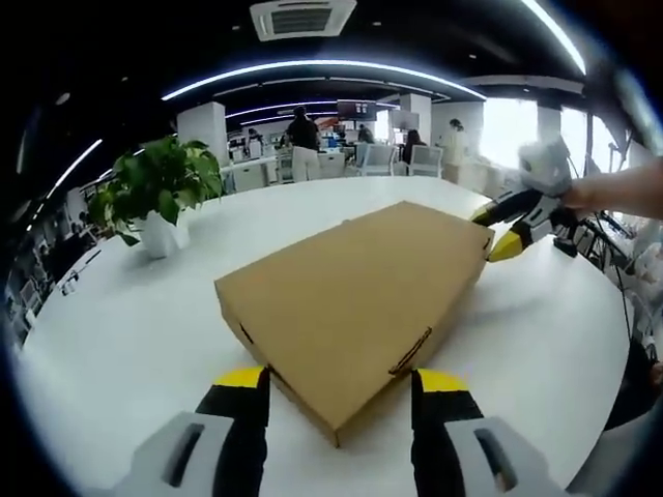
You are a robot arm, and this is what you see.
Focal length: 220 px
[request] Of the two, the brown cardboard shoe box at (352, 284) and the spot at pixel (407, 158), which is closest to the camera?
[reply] brown cardboard shoe box at (352, 284)
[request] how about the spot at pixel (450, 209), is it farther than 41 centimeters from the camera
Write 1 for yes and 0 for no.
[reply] 1
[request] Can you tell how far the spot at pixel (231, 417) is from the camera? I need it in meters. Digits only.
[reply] 0.061
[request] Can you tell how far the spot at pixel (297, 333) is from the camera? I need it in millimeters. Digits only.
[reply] 116
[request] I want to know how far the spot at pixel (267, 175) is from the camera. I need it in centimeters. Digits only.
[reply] 297.1
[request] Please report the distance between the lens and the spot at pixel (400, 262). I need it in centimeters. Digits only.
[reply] 17.2
